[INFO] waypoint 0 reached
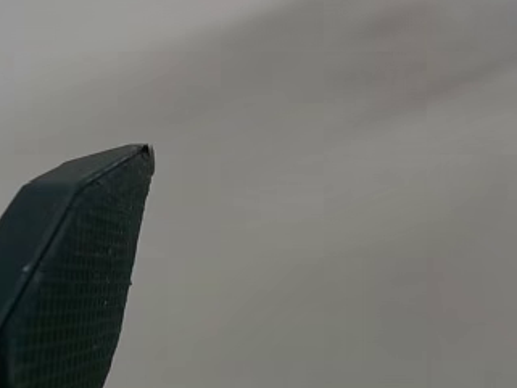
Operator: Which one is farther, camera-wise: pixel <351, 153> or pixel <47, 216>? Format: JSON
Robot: {"answer": "pixel <351, 153>"}
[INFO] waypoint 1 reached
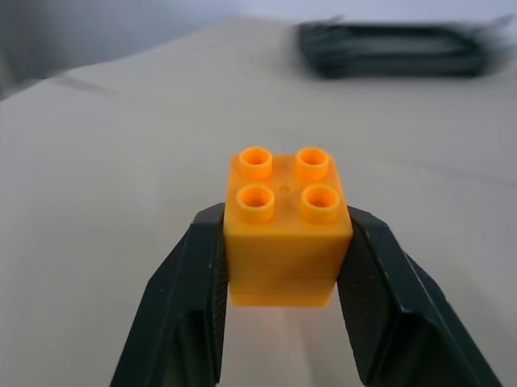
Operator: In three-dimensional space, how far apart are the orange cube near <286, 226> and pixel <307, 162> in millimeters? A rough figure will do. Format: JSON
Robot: {"answer_mm": 25}
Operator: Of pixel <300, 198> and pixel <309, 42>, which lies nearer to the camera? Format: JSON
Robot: {"answer": "pixel <300, 198>"}
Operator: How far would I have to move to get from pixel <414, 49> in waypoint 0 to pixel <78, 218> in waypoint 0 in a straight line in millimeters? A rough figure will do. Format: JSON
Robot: {"answer_mm": 237}
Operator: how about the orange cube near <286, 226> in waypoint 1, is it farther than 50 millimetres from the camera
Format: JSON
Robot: {"answer": true}
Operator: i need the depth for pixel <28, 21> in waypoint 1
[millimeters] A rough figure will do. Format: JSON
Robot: {"answer_mm": 833}
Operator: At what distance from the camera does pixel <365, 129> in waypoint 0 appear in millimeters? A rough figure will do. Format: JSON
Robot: {"answer_mm": 244}
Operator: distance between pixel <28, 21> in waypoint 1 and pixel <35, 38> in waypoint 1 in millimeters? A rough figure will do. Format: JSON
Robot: {"answer_mm": 38}
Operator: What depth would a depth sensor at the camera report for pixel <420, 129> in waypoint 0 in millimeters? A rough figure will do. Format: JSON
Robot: {"answer_mm": 239}
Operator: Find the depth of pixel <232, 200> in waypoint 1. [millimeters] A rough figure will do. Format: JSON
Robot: {"answer_mm": 84}
